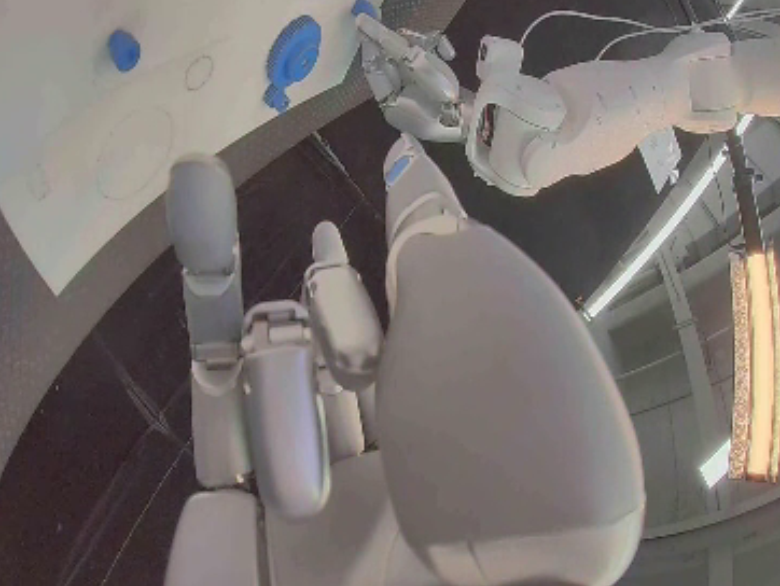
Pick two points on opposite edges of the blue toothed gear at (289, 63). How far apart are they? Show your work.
Actual size ≈ 7.7 cm
Opposite edges: (269, 104), (311, 19)
Size in pixels = √((311 − 269)² + (104 − 19)²) = 95 px
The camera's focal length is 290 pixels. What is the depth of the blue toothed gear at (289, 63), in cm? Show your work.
Depth = focal length × actual size ÷ size in pixels = 290 × 7.7 ÷ 95 = 23.5 cm
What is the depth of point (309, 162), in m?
1.038
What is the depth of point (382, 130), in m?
1.112
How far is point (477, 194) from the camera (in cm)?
110.8
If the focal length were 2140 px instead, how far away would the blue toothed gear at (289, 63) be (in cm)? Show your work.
Depth = focal length × actual size ÷ size in pixels = 2140 × 7.7 ÷ 95 = 173.5 cm
